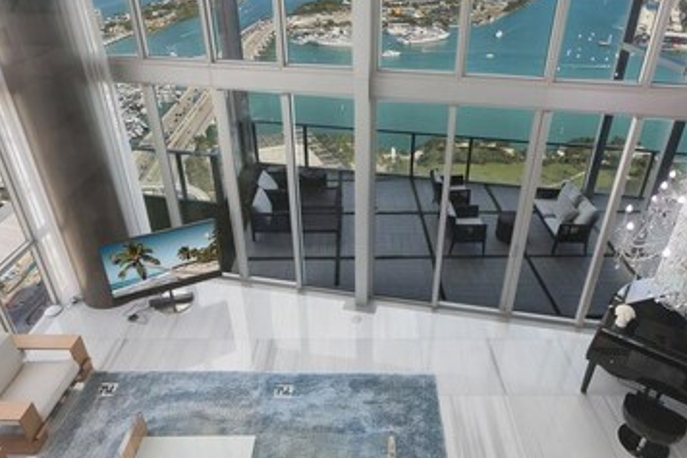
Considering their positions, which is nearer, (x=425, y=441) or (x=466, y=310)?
(x=425, y=441)

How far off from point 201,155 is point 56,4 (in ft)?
6.42

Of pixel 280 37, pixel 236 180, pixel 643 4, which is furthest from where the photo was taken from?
pixel 236 180

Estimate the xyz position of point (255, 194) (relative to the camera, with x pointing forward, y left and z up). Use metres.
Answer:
(6.51, 1.10, 0.43)

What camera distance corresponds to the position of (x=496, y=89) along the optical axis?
181 inches

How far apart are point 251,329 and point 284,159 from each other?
191cm

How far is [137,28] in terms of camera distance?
529 centimetres

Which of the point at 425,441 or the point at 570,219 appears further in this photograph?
the point at 570,219

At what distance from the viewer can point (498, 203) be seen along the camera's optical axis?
7.59 m

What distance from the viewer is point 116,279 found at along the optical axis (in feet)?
17.8

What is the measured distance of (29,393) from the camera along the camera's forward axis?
4.51 metres

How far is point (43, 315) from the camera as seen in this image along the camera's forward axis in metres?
5.87

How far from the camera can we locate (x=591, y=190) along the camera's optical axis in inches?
267

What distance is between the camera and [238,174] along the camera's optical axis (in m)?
5.95

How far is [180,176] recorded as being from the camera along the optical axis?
6.26m

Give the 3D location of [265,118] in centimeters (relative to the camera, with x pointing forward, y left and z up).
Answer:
(565, 84, 120)

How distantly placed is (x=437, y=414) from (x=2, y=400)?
3.73 metres

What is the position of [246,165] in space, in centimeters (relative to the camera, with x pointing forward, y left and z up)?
(611, 114, 75)

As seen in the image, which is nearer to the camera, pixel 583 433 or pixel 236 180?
pixel 583 433

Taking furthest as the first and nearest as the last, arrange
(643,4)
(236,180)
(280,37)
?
(236,180)
(280,37)
(643,4)

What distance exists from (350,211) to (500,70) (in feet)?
10.3

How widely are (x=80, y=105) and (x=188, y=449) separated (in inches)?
140

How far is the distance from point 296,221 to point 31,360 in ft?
9.49
